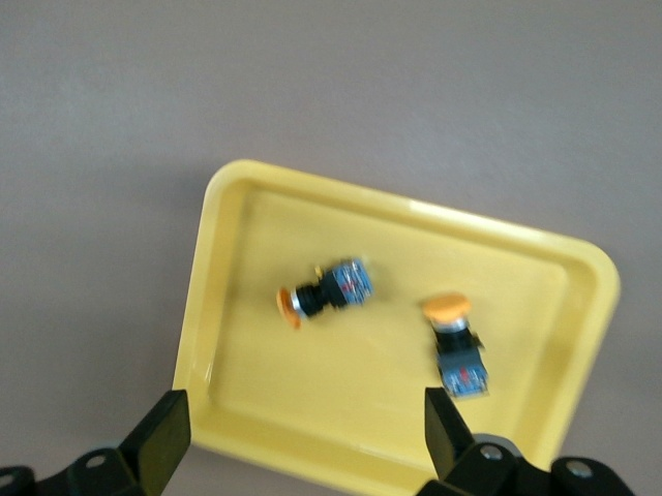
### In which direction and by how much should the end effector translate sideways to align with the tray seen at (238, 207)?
2.8 inches left

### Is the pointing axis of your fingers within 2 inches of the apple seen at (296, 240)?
can't see any apple

